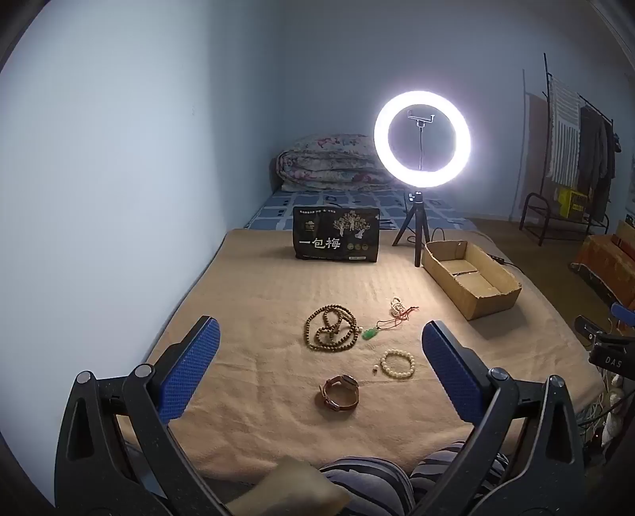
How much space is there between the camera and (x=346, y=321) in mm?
475

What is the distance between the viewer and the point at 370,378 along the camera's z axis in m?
0.353

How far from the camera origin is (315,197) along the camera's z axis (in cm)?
130.1

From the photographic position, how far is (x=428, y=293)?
1.758 ft

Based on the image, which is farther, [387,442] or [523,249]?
[523,249]

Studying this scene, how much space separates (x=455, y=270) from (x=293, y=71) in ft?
5.577

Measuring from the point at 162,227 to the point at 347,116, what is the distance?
157.3 cm

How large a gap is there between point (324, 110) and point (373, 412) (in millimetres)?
1805

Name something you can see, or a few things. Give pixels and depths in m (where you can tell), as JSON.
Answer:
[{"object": "long brown bead strand", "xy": [331, 328]}, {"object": "brown-strap watch", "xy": [339, 392], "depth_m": 0.334}, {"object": "tripod", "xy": [418, 221], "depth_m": 0.651}, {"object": "tan blanket", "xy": [278, 286], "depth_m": 0.580}, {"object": "black snack bag", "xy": [336, 233], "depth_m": 0.665}, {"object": "red cord", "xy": [404, 314]}]

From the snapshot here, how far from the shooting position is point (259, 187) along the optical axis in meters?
1.167

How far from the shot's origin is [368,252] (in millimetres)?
663

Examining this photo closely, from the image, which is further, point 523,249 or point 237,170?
point 523,249

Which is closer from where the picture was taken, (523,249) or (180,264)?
(180,264)

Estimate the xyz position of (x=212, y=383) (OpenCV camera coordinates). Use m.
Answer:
(-0.176, 0.222, 0.337)

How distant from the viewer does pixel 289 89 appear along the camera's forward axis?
59.54 inches

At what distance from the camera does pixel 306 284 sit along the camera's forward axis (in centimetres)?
58.7

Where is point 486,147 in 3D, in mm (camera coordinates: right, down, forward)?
(1461, -891, 1616)

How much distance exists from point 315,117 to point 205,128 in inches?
48.11
